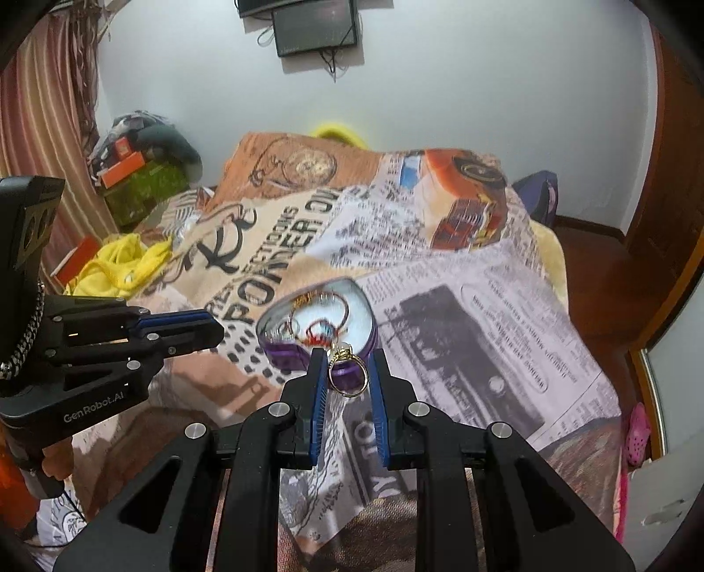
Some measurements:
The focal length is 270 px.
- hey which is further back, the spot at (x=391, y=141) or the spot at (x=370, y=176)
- the spot at (x=391, y=141)
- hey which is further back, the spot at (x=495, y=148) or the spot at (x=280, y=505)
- the spot at (x=495, y=148)
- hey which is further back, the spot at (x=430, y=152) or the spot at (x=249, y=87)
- the spot at (x=249, y=87)
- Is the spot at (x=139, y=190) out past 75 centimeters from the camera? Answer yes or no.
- yes
